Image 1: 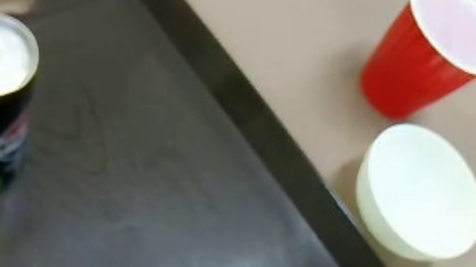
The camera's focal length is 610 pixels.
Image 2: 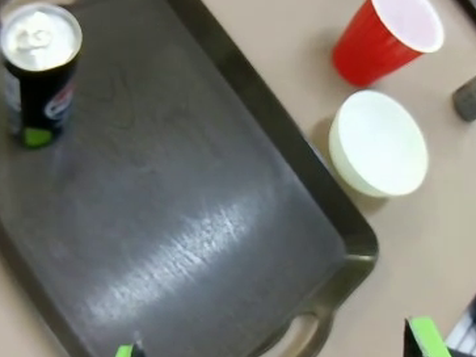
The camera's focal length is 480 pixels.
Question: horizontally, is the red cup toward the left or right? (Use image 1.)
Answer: right

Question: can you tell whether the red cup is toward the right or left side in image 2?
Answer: right

